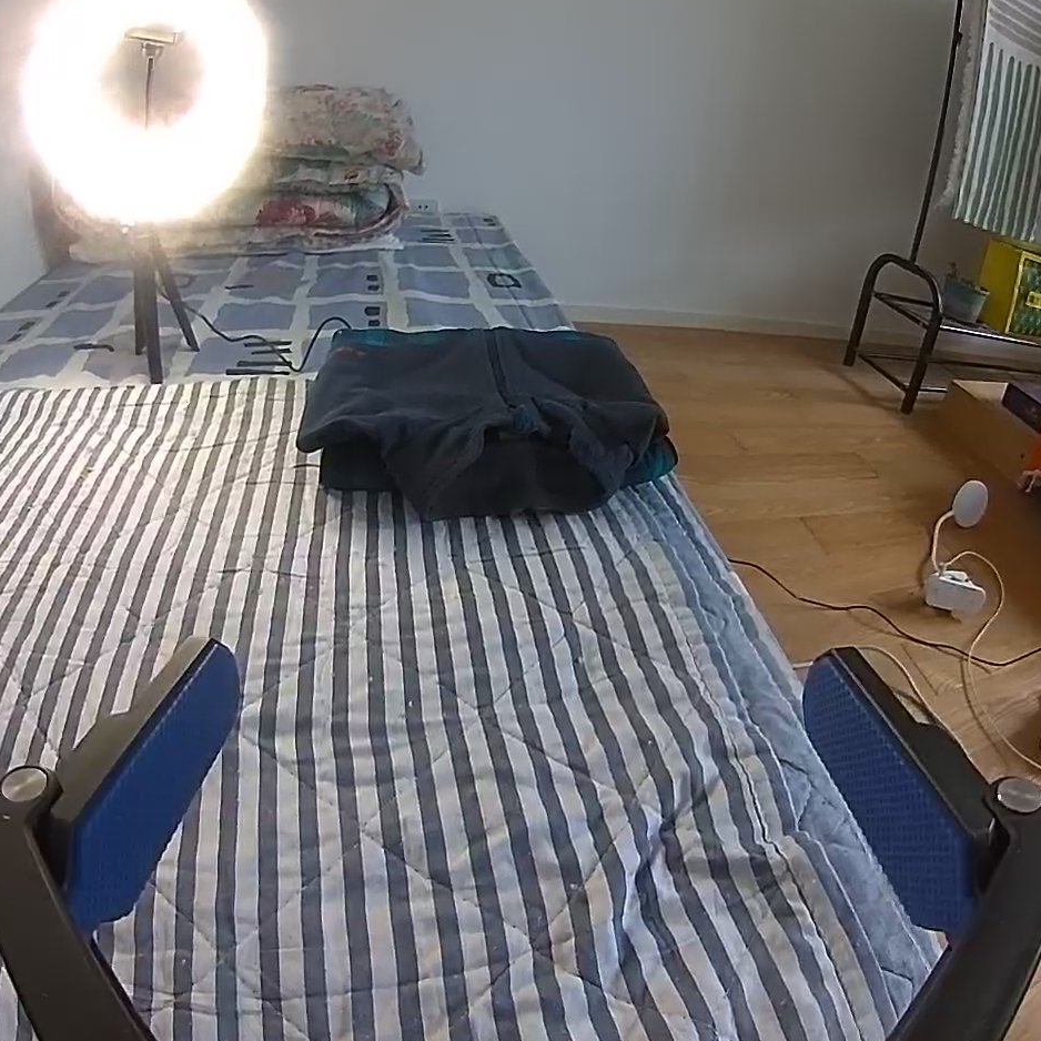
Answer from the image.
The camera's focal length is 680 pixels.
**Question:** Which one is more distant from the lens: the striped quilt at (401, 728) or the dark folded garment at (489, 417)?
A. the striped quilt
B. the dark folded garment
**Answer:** B. the dark folded garment

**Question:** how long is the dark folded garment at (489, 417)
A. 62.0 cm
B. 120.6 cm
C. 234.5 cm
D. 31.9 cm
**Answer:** D. 31.9 cm

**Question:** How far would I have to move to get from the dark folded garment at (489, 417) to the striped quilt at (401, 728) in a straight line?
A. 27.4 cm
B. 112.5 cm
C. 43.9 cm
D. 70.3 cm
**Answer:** A. 27.4 cm

